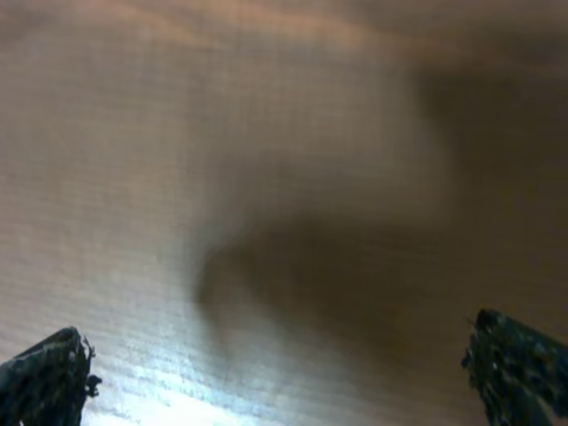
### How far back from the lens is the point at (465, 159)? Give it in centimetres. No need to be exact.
The camera is separated from the point at (465, 159) by 15 centimeters.

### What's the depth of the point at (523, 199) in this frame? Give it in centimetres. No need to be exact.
The point at (523, 199) sits 15 centimeters from the camera.

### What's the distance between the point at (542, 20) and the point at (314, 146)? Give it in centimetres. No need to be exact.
The direct distance between the point at (542, 20) and the point at (314, 146) works out to 10 centimeters.

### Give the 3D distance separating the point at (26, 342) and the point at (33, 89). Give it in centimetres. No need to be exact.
A straight line from the point at (26, 342) to the point at (33, 89) would be 11 centimeters long.

